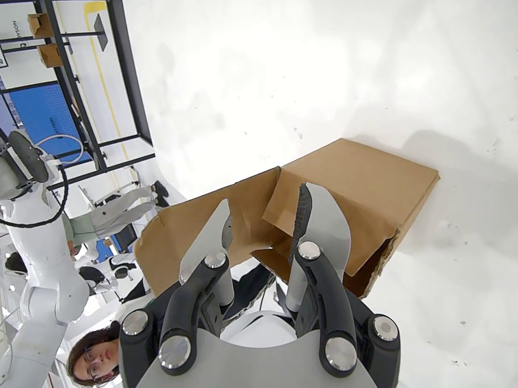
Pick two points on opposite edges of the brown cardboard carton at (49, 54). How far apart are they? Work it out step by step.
Physical span ≈ 9.1 cm
Endpoints: (46, 44), (54, 67)
Span in pixels = √((54 − 46)² + (67 − 44)²) = 24 px
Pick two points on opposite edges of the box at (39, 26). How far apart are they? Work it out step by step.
Physical span ≈ 9.2 cm
Endpoints: (37, 13), (42, 38)
Span in pixels = √((42 − 37)² + (38 − 13)²) = 25 px
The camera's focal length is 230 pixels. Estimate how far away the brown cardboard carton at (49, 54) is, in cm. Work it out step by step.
Distance from the camera = focal length × physical span / span in pixels = 230 × 9.1 / 24 = 87.2 cm
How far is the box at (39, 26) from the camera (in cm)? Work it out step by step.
Distance from the camera = focal length × physical span / span in pixels = 230 × 9.2 / 25 = 84.6 cm
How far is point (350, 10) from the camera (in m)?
0.149
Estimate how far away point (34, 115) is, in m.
2.951
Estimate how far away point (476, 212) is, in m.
0.144
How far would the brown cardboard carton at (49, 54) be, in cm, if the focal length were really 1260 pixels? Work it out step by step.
Distance from the camera = focal length × physical span / span in pixels = 1260 × 9.1 / 24 = 477.8 cm
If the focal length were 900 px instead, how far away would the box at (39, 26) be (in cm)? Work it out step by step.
Distance from the camera = focal length × physical span / span in pixels = 900 × 9.2 / 25 = 331.2 cm
